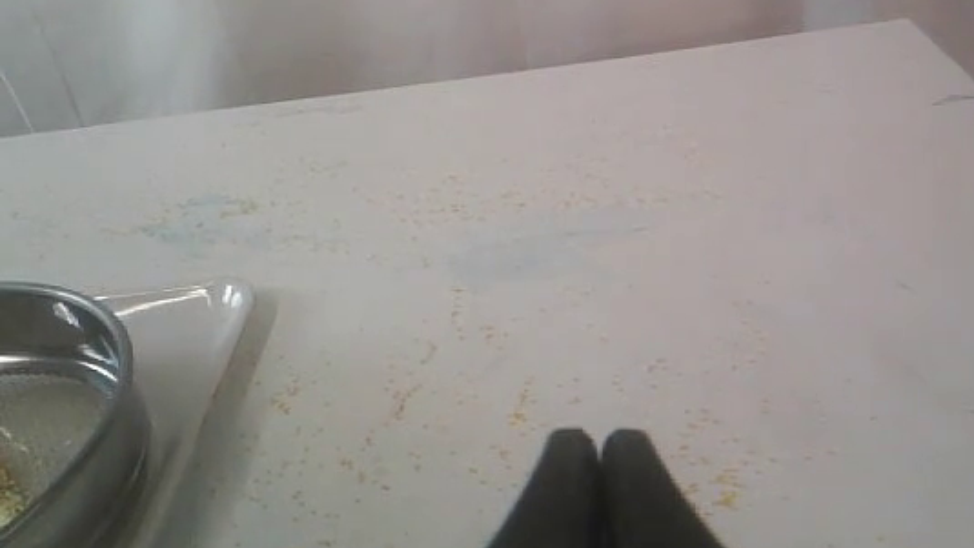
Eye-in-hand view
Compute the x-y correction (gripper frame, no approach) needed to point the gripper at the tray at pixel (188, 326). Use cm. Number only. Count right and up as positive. -19.4, -11.5
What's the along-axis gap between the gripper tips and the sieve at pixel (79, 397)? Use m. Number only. 0.260
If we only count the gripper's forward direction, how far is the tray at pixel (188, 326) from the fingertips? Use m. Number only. 0.314
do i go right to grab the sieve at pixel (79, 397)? no
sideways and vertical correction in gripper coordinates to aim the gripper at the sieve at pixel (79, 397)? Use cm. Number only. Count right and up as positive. -22.3, -12.5
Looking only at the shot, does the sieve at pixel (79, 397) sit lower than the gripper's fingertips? no
